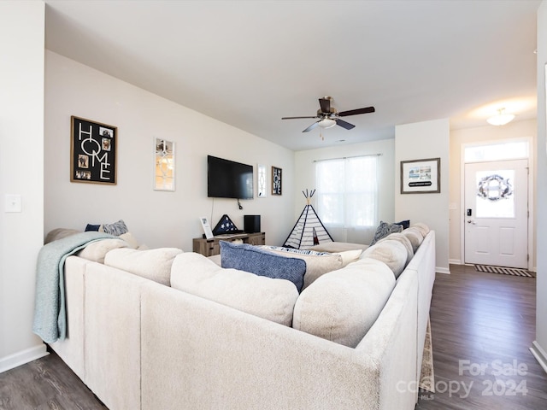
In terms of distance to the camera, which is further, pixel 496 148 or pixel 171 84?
pixel 496 148

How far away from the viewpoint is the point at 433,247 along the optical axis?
3.36 metres

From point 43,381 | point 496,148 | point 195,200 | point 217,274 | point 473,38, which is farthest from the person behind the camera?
point 496,148

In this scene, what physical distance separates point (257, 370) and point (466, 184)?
18.1 ft

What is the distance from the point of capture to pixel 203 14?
6.27ft

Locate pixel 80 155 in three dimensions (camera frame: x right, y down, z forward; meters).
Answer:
(-1.95, -0.51, 2.53)

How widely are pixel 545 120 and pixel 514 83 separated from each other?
5.53 ft

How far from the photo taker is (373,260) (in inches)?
46.4

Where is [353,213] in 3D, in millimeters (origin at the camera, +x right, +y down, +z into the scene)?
(1797, 202, 5625)

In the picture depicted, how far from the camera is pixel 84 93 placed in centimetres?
258

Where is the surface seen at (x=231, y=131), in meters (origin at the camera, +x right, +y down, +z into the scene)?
(-0.76, -1.32, 4.47)

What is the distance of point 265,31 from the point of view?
207cm

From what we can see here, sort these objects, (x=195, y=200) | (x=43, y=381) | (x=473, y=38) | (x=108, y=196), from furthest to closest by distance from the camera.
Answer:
(x=195, y=200) → (x=108, y=196) → (x=473, y=38) → (x=43, y=381)

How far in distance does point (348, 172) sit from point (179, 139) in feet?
12.3

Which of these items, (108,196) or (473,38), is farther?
(108,196)

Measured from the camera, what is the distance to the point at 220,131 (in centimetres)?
423

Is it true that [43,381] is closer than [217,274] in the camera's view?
No

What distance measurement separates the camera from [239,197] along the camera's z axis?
14.7ft

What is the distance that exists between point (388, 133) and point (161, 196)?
4.27m

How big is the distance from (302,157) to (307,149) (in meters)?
0.23

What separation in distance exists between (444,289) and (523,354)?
1.55m

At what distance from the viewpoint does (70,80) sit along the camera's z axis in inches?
97.8

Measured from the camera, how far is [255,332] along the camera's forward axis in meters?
0.69
